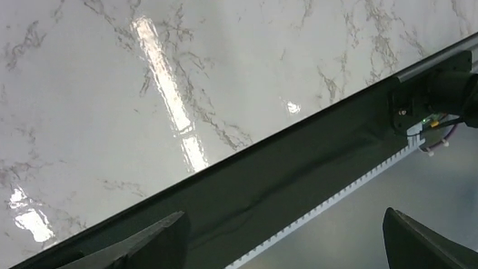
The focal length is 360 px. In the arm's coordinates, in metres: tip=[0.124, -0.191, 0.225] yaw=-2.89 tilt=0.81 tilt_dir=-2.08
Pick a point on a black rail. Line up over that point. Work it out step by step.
Black rail: pixel (292, 178)
Spot straight below the gripper: (143, 127)
Gap right in the picture: about 0.164 m
Gap up in the picture: about -0.085 m
Picture right, in the arm's axes = (cos(yaw), sin(yaw)) = (cos(-2.89), sin(-2.89)) = (-0.969, -0.249)
Picture up, in the arm's axes = (-sin(yaw), cos(yaw)) = (0.249, -0.969)
Move = gap right * picture right + gap up * picture up = 0.164 * (-0.969, -0.249) + (-0.085) * (0.249, -0.969) = (-0.180, 0.042) m
Goal = tip + move = (0.124, -0.191) + (-0.180, 0.042) = (-0.056, -0.149) m
Length of the move = sqrt((-0.180)^2 + 0.042^2) = 0.185 m
Lined up to begin with (within 0.02 m)? 0.185 >= 0.02, so no
